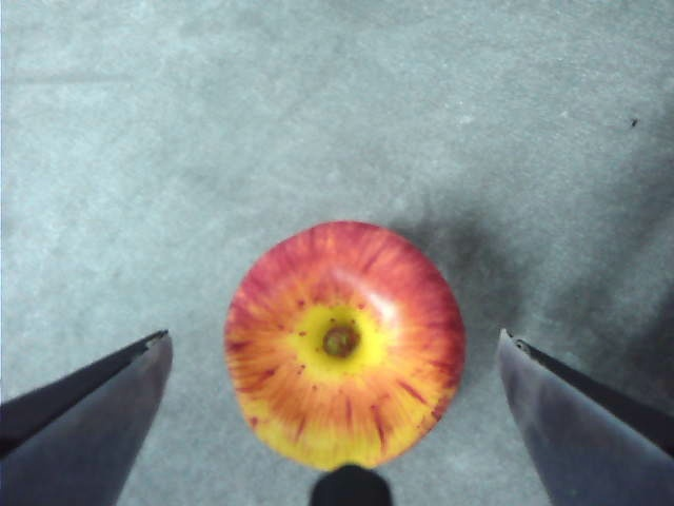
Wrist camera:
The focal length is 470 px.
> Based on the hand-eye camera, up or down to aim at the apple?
Up.
